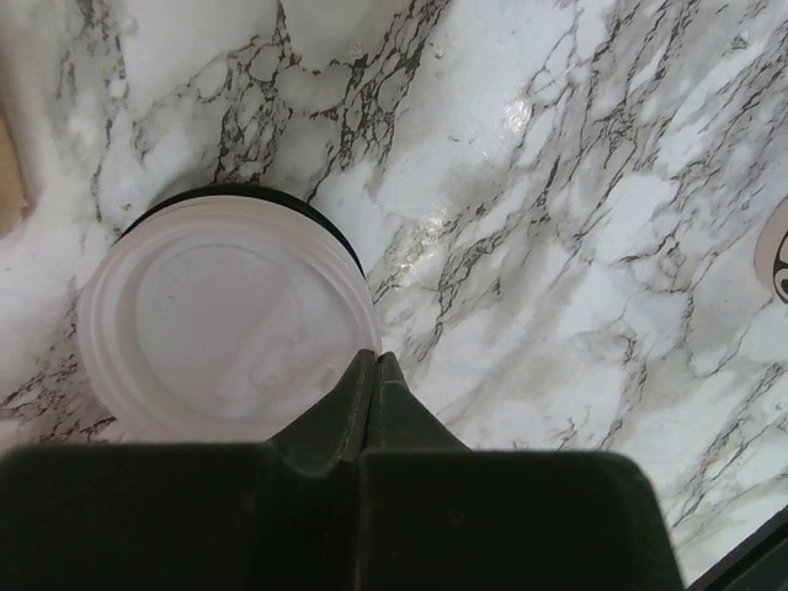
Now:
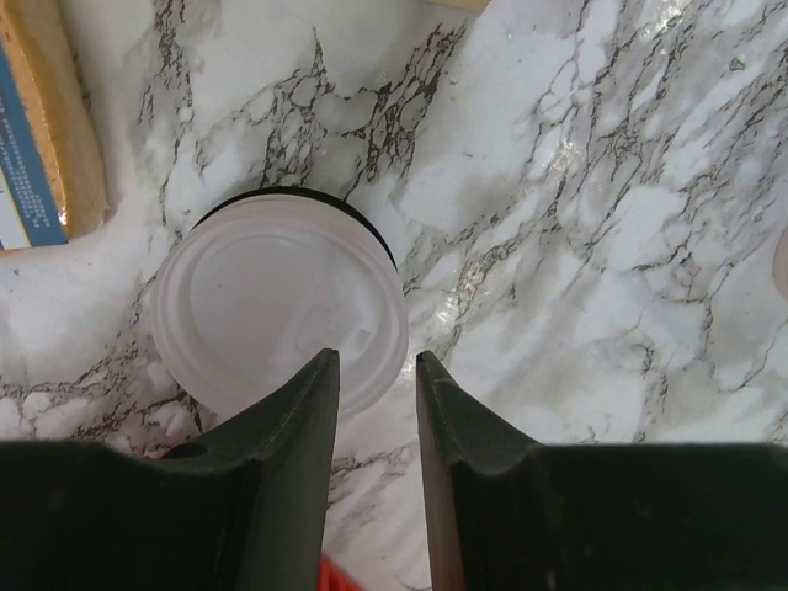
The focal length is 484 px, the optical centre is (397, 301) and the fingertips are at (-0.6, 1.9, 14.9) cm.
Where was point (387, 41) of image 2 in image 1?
[363, 4]
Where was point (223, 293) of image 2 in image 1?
[172, 306]
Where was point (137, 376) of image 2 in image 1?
[78, 392]
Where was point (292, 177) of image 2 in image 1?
[253, 166]
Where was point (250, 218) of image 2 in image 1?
[198, 223]
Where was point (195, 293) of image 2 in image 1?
[140, 304]
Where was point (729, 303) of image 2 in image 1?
[710, 292]
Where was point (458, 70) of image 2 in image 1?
[444, 42]
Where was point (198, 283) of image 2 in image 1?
[144, 293]
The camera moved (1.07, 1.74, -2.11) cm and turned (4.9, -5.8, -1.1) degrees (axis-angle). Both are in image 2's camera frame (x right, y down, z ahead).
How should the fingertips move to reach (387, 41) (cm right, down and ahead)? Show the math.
Match in image 1: (363, 4)
Lens distortion: small
With the camera's turn undone = (363, 4) rotated by (-4.9, 5.8, 1.1) degrees = (418, 59)
Shift in x = 418 - 387 = 31 px
Pixels from centre = 418 - 397 = 21 px
Depth = (focal length * move right - pixels from centre * move ahead) / shift = (484 * 1.07 - 21 * (-2.11)) / 31 = (517.88 - (-44.31)) / 31 = 562.19 / 31 = 18.1 cm
Right of the camera = (x - centre x) * depth / focal length = (387 - 397) * 18.1 / 484 = -0.4 cm
Down from the camera = (y - centre y) * depth / focal length = (41 - 301) * 18.1 / 484 = -9.7 cm
From the fingertips = (right, down, depth) - fingertips = (-0.4, -9.7, 18.1) - (-0.6, 1.9, 14.9) = (0.2, -11.6, 3.2) cm
Would the fingertips close on that exact spot? no
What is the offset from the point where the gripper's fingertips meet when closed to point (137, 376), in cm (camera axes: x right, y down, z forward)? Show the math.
Match in image 1: (78, 392)
Lens distortion: small
With the camera's turn undone = (78, 392) rotated by (-4.9, 5.8, 1.1) degrees = (137, 423)
Shift in y = 423 - 376 = 47 px
Pixels from centre = 423 - 301 = 122 px
Depth = (focal length * move down - pixels from centre * move ahead) / shift = (484 * 1.74 - 122 * (-2.11)) / 47 = (842.16 - (-257.42)) / 47 = 1099.58 / 47 = 23.4 cm
Right of the camera = (x - centre x) * depth / focal length = (137 - 397) * 23.4 / 484 = -12.6 cm
Down from the camera = (y - centre y) * depth / focal length = (376 - 301) * 23.4 / 484 = 3.6 cm
From the fingertips = (right, down, depth) - fingertips = (-12.6, 3.6, 23.4) - (-0.6, 1.9, 14.9) = (-12.0, 1.7, 8.5) cm
Would the fingertips close on that exact spot? no
